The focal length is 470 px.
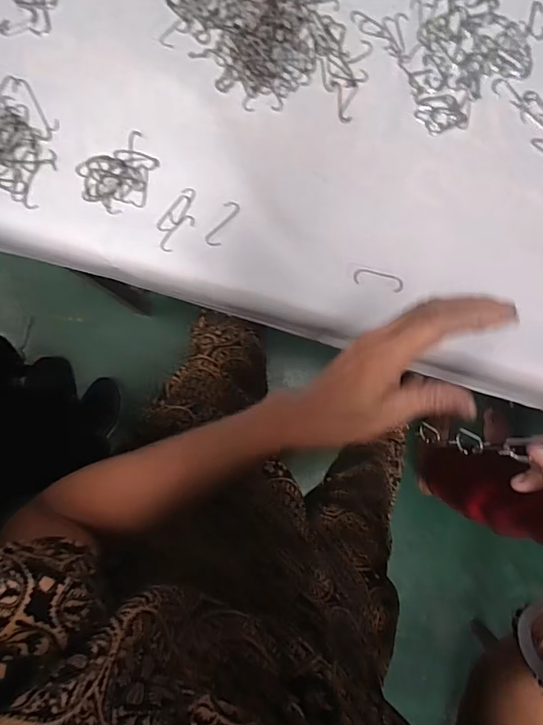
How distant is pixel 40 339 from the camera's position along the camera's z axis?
122.8 centimetres

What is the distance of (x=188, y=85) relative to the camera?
471 mm

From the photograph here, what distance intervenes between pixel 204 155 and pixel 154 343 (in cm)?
81.2

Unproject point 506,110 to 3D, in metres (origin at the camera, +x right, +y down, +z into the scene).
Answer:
(0.236, -0.250, 0.482)

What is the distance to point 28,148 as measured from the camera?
18.18 inches

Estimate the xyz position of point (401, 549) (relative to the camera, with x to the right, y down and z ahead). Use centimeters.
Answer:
(36.4, 52.7, 127.2)

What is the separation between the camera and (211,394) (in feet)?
1.948

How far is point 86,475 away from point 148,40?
398mm

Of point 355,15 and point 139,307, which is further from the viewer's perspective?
point 139,307

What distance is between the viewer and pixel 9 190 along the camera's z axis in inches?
18.05

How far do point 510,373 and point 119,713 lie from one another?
0.446 meters

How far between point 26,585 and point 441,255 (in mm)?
437

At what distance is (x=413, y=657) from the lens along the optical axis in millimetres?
1190

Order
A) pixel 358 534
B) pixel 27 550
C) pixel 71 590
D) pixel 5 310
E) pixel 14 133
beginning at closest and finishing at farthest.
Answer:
pixel 71 590
pixel 27 550
pixel 14 133
pixel 358 534
pixel 5 310

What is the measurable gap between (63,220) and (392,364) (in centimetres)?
34.5

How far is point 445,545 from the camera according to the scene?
121.2 cm

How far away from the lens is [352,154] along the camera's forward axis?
1.558 feet

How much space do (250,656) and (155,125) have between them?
0.455 metres

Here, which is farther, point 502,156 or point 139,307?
point 139,307

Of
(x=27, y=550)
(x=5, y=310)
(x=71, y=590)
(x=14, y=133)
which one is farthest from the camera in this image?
(x=5, y=310)

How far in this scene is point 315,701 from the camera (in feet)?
0.959

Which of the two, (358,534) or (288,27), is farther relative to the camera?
(358,534)

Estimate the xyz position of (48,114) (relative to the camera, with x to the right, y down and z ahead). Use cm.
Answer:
(-20.1, -22.3, 46.6)
